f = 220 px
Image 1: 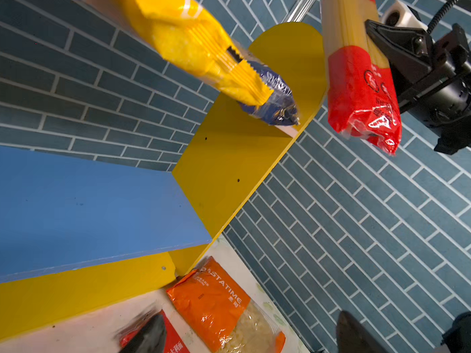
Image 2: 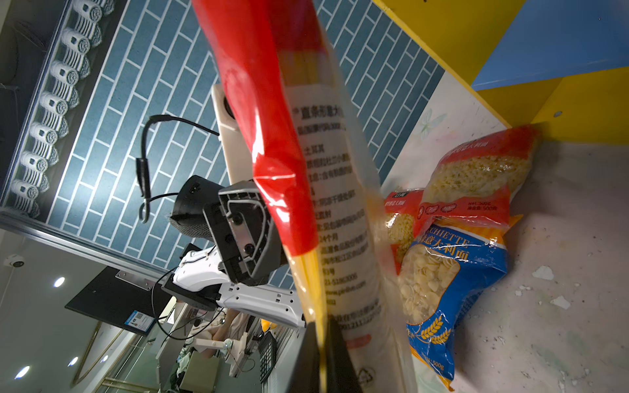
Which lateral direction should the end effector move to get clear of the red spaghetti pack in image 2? left
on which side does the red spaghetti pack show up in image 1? right
